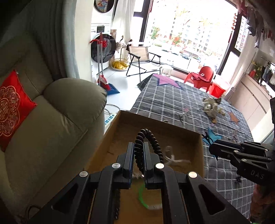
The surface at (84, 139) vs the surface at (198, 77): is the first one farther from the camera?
no
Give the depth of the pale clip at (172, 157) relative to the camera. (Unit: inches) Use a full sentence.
The pale clip at (172, 157) is at a depth of 9.5 inches.
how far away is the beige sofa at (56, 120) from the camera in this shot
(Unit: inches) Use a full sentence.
The z-distance from the camera to the beige sofa at (56, 120) is 14.3 inches.
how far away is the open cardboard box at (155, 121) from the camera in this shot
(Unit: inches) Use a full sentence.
The depth of the open cardboard box at (155, 121) is 11.0 inches.
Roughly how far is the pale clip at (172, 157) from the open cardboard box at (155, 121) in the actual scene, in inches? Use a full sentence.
The Euclidean distance from the pale clip at (172, 157) to the open cardboard box at (155, 121) measures 4.1 inches.
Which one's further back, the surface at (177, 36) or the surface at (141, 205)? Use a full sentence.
Checking the surface at (177, 36) against the surface at (141, 205), the farther from the camera turns out to be the surface at (177, 36).
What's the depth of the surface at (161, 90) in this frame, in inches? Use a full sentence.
In camera coordinates, the surface at (161, 90) has a depth of 19.0 inches.
